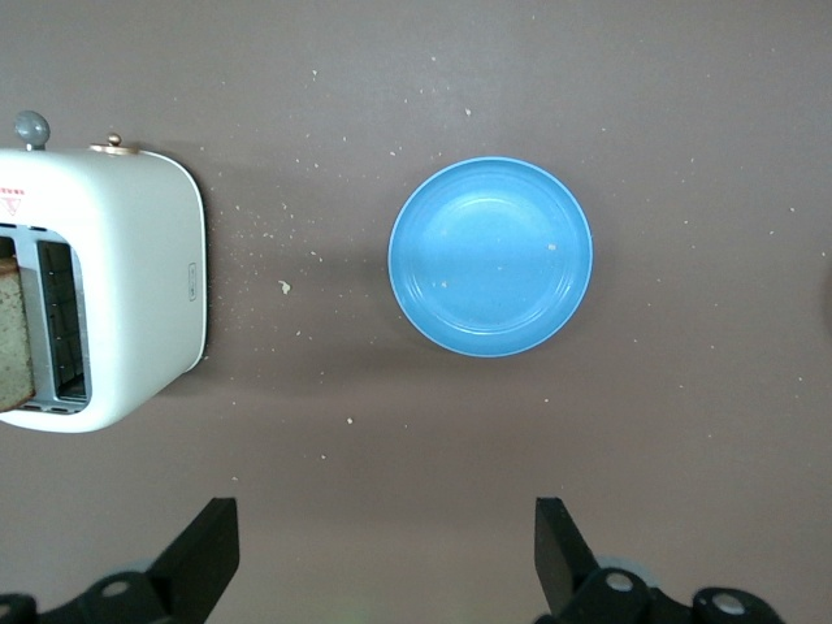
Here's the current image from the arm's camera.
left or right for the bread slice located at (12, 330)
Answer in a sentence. That's left.
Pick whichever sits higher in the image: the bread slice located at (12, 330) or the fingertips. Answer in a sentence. In the image, the bread slice located at (12, 330) appears higher than the fingertips.
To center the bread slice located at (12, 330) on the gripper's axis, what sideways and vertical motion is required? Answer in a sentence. It's 297 mm left and 33 mm up in the gripper's frame.
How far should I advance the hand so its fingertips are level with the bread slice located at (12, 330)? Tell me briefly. Around 215 mm forward.
